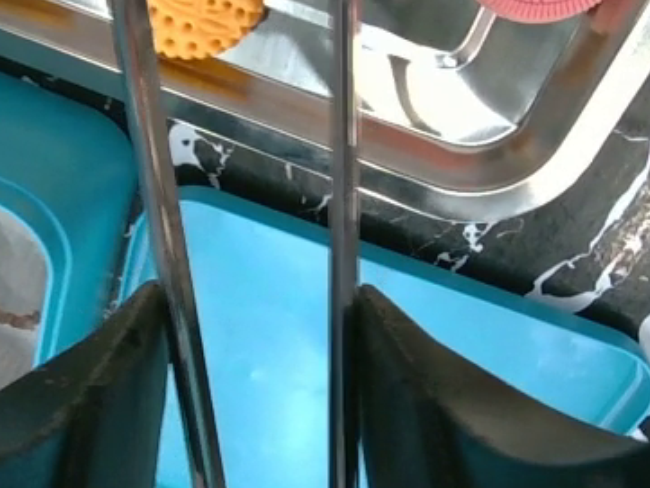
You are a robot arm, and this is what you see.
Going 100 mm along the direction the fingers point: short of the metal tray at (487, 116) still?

no

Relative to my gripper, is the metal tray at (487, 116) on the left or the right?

right

